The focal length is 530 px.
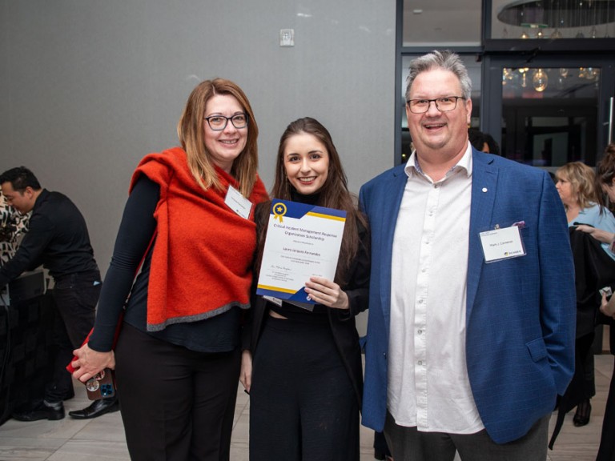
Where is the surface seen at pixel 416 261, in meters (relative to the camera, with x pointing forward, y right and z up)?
(1.62, 0.33, -0.09)

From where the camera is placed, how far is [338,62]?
4828 millimetres

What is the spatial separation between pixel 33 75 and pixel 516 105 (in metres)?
4.56

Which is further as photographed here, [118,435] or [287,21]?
[287,21]

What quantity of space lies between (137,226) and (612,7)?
5179 mm

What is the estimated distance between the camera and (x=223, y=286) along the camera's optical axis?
1.81 metres

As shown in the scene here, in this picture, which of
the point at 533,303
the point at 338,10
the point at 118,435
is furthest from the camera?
the point at 338,10

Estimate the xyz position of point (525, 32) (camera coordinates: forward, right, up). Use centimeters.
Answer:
(497, 203, 184)

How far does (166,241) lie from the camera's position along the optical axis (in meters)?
1.69

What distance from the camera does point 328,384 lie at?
5.93 ft

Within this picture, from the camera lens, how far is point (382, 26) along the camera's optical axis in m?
4.79

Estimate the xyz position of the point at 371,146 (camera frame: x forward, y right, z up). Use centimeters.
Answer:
(491, 59, 77)

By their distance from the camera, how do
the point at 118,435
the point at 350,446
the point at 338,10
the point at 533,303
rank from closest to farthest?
the point at 533,303 → the point at 350,446 → the point at 118,435 → the point at 338,10

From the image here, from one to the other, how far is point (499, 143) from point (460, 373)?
3988 mm

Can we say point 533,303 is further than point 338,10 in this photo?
No

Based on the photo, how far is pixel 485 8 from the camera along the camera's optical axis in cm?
491

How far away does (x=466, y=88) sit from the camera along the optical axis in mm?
1635

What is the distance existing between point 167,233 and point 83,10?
413 centimetres

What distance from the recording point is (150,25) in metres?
4.88

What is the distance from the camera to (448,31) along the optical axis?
5016 millimetres

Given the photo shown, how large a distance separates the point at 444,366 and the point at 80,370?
120 centimetres

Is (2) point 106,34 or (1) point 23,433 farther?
(2) point 106,34

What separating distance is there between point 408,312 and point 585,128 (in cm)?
432
